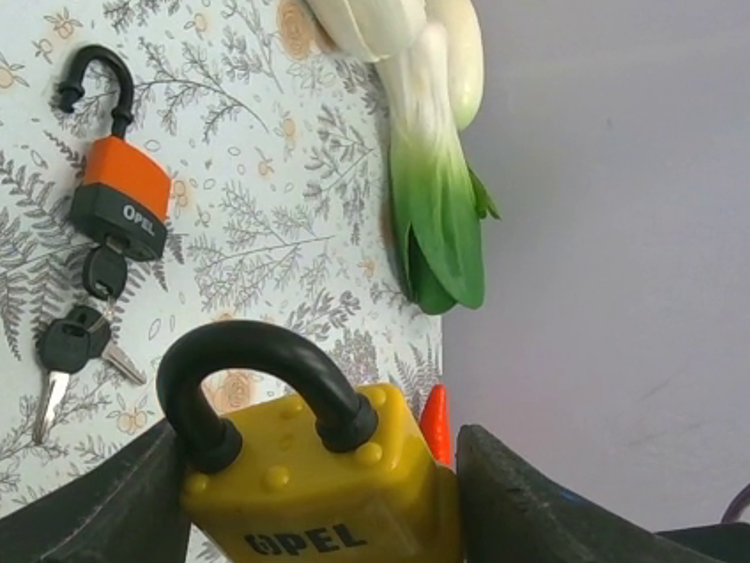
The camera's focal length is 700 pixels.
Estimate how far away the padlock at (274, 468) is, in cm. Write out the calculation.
Actual size ≈ 4.5 cm
Opposite edges: (183, 489), (421, 435)
Apparent size = √((421 - 183)² + (489 - 435)²) = 244 px
Distance from the camera = focal length × actual size / apparent size = 700 × 4.5 / 244 = 12.9 cm
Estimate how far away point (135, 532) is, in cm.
10.1
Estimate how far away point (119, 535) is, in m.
0.093
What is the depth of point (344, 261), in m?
0.520
